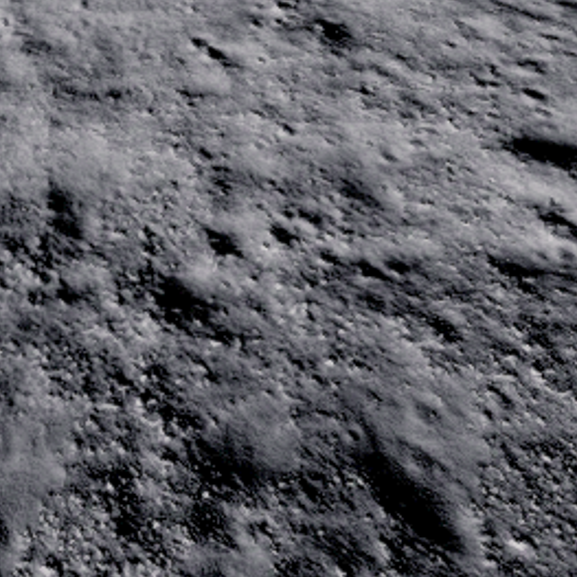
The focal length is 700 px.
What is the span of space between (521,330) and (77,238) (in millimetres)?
5682

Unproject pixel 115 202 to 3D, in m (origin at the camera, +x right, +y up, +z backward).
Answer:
(-2.47, 1.25, -9.81)

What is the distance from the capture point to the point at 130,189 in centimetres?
995

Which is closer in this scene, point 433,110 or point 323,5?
point 433,110

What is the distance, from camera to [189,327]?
8.42 m

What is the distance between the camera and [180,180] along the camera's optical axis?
9.95 m

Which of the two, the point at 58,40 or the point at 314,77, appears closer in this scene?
the point at 314,77

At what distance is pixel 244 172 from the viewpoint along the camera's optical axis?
9.94 m

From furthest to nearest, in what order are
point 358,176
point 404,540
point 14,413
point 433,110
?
point 433,110, point 358,176, point 14,413, point 404,540

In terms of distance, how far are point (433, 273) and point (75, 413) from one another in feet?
14.2

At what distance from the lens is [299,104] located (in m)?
10.7

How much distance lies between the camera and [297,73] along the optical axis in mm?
11225

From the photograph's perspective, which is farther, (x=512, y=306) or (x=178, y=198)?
(x=178, y=198)

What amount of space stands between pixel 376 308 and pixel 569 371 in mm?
2061

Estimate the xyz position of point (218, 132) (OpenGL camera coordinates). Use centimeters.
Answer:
(-109, 243, -1051)

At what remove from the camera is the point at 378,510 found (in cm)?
692

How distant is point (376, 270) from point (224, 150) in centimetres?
313

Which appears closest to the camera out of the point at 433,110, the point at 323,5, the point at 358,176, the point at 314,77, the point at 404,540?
the point at 404,540

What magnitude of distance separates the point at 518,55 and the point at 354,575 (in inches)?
319

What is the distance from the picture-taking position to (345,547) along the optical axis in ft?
22.1

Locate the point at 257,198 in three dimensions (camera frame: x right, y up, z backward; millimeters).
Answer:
(-432, 1285, -9610)

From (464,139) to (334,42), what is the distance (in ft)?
10.6

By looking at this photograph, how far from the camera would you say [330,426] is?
7471mm
